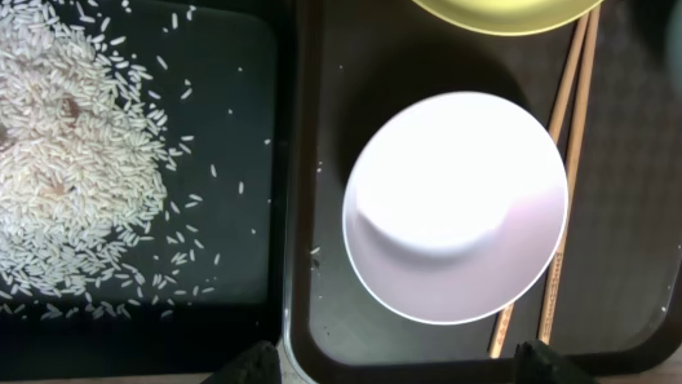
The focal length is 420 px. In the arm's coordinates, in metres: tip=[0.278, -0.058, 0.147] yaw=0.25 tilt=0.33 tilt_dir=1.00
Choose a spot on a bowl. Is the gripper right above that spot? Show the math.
Bowl: pixel (456, 201)
Spot straight below the gripper: (327, 211)
Error right in the picture ~ 0.077 m
Error up in the picture ~ 0.004 m
Picture right, in the arm's axes = (cos(yaw), sin(yaw)) = (cos(0.25), sin(0.25)) = (0.969, 0.247)
Picture up, in the arm's axes = (-sin(yaw), cos(yaw)) = (-0.247, 0.969)
Move = error right * picture right + error up * picture up = 0.077 * (0.969, 0.247) + 0.004 * (-0.247, 0.969) = (0.074, 0.023) m
New position = tip + move = (0.278, -0.058) + (0.074, 0.023) = (0.352, -0.035) m
Length of the move = sqrt(0.074**2 + 0.023**2) = 0.077 m
Lined up (within 0.02 m)? 0.077 >= 0.02, so no
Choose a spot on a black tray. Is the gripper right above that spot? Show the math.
Black tray: pixel (386, 57)
Spot straight below the gripper: (327, 211)
Error right in the picture ~ 0.034 m
Error up in the picture ~ 0.084 m
Picture right, in the arm's axes = (cos(yaw), sin(yaw)) = (cos(0.25), sin(0.25)) = (0.969, 0.247)
Picture up, in the arm's axes = (-sin(yaw), cos(yaw)) = (-0.247, 0.969)
Move = error right * picture right + error up * picture up = 0.034 * (0.969, 0.247) + 0.084 * (-0.247, 0.969) = (0.012, 0.090) m
New position = tip + move = (0.278, -0.058) + (0.012, 0.090) = (0.290, 0.032) m
Length of the move = sqrt(0.012**2 + 0.090**2) = 0.091 m
Lined up (within 0.02 m)? 0.091 >= 0.02, so no
